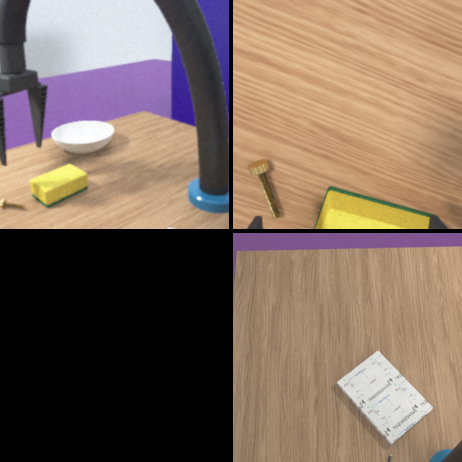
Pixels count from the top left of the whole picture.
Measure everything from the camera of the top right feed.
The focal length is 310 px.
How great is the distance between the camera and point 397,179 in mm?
230

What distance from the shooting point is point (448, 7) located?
0.202m

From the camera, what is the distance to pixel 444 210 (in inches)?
9.39

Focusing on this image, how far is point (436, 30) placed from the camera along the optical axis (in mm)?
205

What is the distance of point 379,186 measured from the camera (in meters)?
0.230

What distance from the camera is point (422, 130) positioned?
0.726 feet

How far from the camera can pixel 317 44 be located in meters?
0.202

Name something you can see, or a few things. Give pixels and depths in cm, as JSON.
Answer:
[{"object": "bolt", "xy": [259, 170], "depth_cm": 20.6}]
